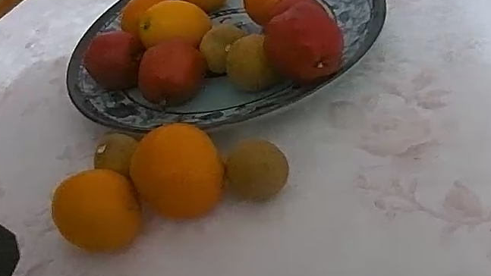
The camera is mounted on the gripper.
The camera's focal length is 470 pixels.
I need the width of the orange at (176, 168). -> Approximately 3.2 centimeters.
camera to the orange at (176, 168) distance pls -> Approximately 16.0 centimeters.
